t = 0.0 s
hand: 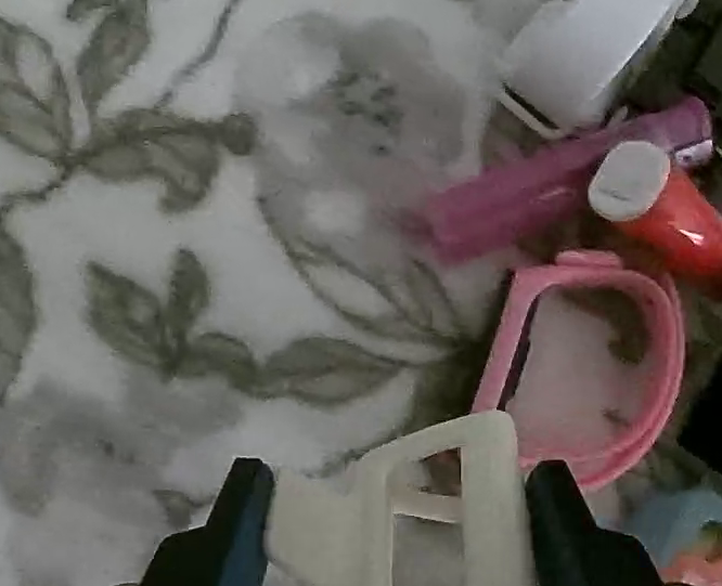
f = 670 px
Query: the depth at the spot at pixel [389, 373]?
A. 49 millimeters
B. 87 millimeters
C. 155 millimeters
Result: C
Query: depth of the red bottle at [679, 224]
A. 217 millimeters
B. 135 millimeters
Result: B
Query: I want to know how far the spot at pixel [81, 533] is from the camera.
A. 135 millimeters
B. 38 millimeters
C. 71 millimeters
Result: A
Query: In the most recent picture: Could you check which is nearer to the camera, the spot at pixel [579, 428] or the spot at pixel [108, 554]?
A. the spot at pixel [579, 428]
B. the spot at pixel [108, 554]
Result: B
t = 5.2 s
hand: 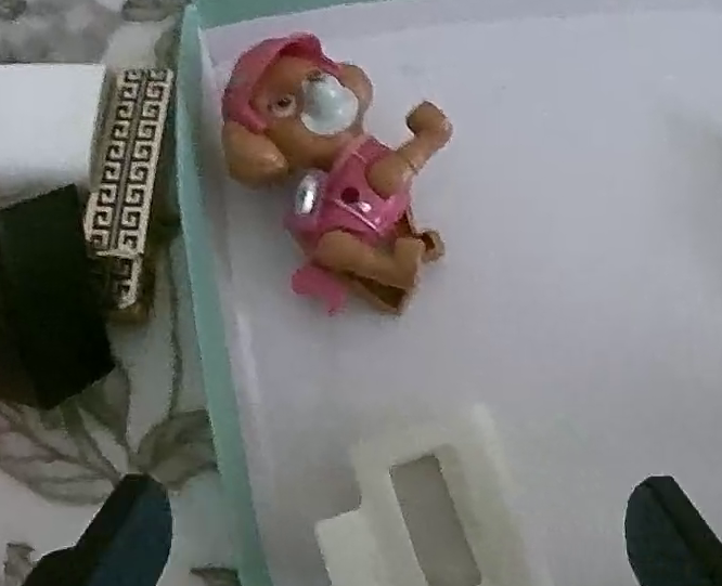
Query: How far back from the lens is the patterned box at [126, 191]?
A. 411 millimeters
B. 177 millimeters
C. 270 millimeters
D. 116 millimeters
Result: B
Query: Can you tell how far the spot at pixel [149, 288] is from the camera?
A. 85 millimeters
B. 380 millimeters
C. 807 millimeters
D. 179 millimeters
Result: D
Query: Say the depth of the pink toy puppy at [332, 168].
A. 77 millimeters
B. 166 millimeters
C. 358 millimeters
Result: B
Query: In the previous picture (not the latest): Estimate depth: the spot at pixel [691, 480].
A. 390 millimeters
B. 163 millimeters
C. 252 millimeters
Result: B
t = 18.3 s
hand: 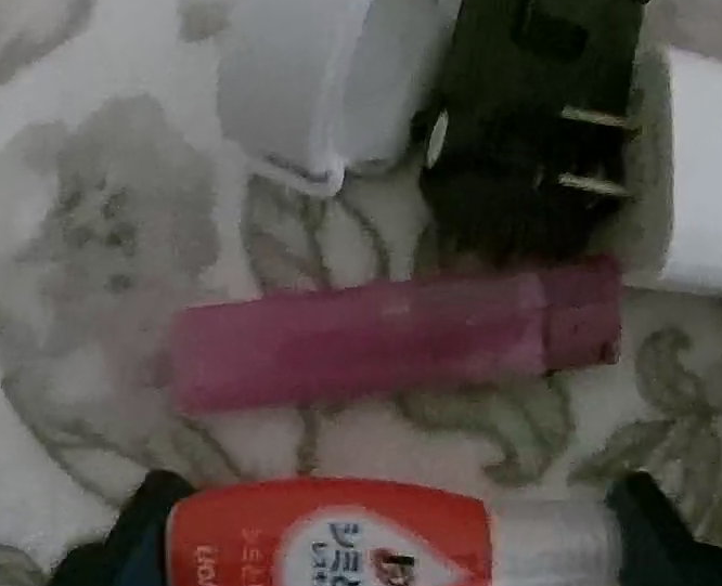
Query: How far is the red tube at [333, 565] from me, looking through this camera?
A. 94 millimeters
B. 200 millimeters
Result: A
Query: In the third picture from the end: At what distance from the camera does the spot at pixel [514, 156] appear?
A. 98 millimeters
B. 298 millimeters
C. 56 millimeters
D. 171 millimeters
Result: D
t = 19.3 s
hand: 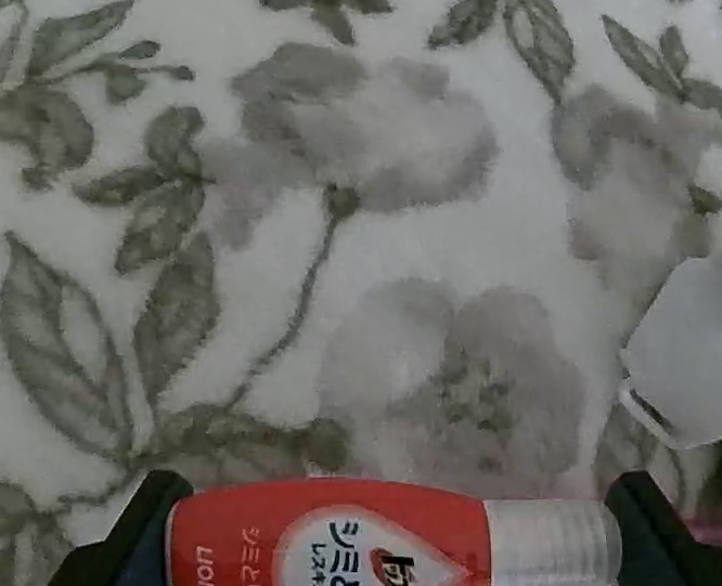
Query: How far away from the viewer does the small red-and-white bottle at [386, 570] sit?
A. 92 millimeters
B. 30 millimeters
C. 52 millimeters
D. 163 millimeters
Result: A
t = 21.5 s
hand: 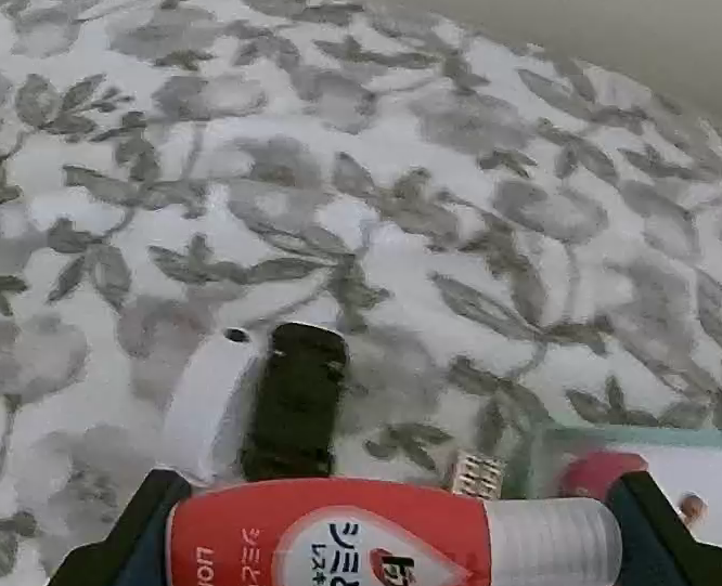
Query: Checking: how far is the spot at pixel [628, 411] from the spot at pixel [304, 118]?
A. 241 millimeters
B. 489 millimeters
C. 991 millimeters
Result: A
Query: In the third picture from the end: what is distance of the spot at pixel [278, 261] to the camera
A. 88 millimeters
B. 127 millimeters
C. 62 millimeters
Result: B
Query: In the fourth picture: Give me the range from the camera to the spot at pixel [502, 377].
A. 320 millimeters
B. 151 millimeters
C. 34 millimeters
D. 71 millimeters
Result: B
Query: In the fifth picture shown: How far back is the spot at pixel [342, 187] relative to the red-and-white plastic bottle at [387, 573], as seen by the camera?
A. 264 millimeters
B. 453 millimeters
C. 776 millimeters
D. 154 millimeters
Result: A
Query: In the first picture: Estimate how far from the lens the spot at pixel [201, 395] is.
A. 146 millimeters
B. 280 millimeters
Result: A
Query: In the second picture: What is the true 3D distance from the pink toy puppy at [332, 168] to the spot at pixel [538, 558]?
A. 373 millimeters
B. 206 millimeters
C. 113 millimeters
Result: C
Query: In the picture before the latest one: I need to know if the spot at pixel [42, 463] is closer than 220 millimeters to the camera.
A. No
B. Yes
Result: B
